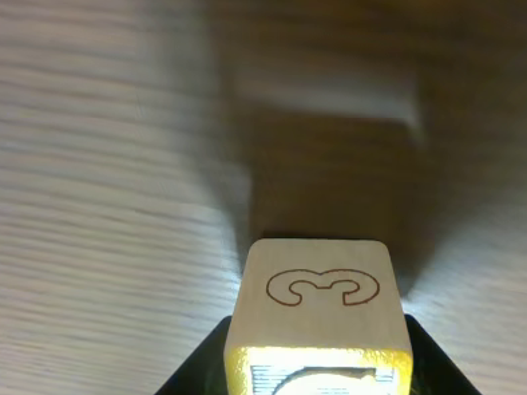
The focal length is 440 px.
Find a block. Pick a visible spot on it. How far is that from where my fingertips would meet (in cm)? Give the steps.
Where the fingertips would meet: at (305, 341), depth ≈ 9.5 cm
Block: at (320, 355), depth ≈ 6.9 cm
Ahead = object depth - fingertip depth = 6.9 - 9.5 = -2.6 cm
Right of the fingertips ≈ 0.3 cm
Down from the fingertips ≈ -0.7 cm
Straight-line distance = sqrt(ahead^2 + right^2 + down^2) = sqrt((-2.6)^2 + 0.3^2 + (-0.7)^2) = 2.7 cm
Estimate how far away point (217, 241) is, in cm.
9.6
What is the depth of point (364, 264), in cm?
8.5
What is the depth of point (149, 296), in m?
0.11
